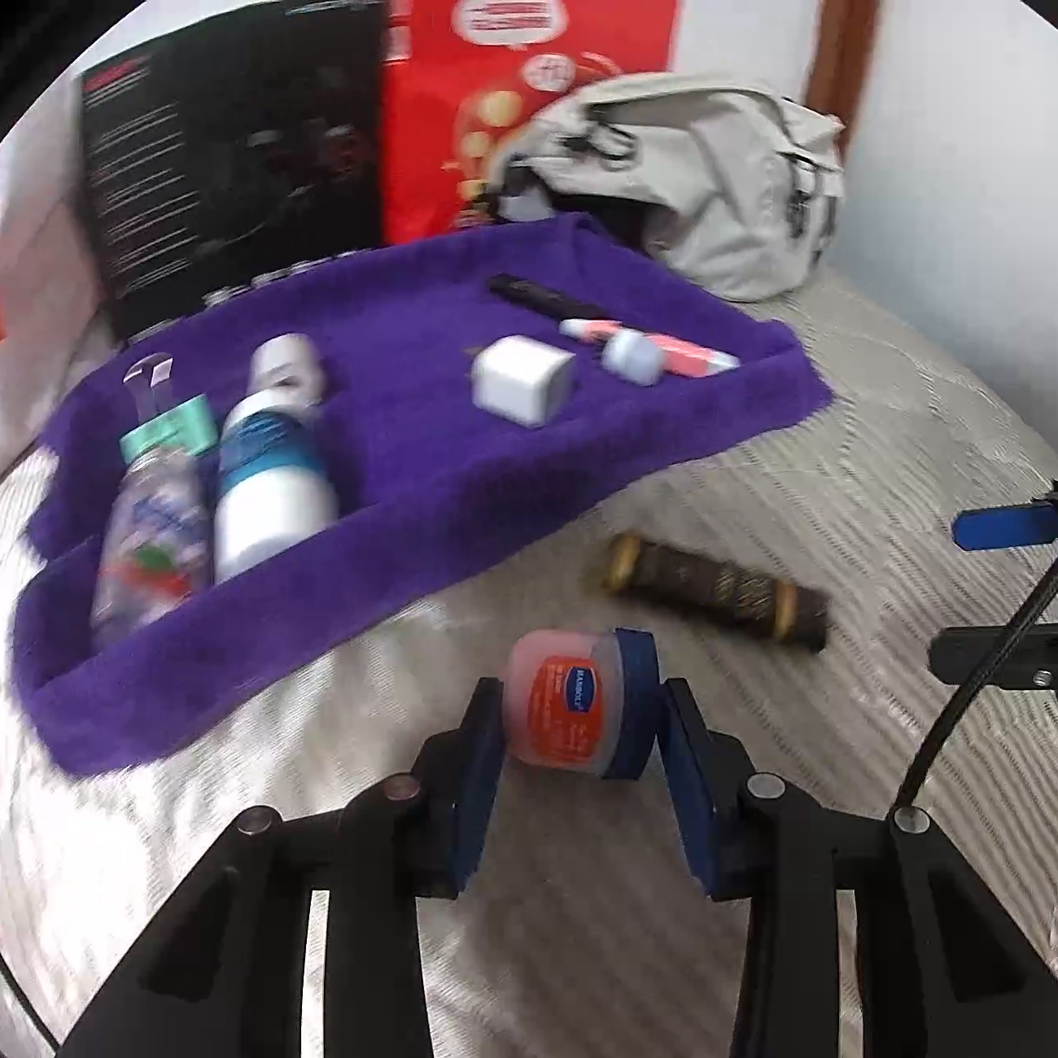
A string stretched from the purple towel at (442, 487) to the small Vaseline jar at (582, 696) would measure 3in.
Between the small Vaseline jar at (582, 696) and the purple towel, the greater distance from the camera belongs to the purple towel.
